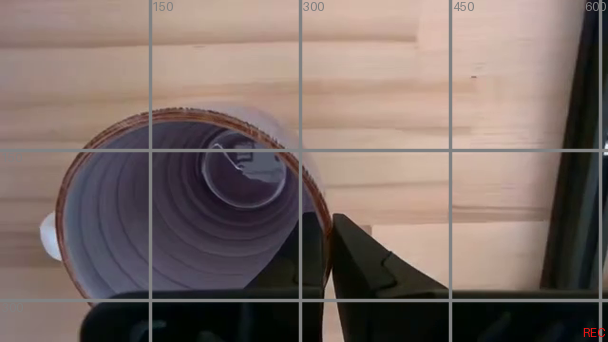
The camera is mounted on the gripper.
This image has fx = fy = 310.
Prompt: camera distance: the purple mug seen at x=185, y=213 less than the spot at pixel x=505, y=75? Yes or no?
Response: Yes

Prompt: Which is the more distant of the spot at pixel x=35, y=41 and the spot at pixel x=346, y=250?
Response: The farther one is the spot at pixel x=35, y=41.

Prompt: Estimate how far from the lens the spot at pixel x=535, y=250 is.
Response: It's about 0.204m away.

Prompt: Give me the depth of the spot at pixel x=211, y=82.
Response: About 0.187m.

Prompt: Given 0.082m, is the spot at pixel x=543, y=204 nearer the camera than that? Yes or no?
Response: No

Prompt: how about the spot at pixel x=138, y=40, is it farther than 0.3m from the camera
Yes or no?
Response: No

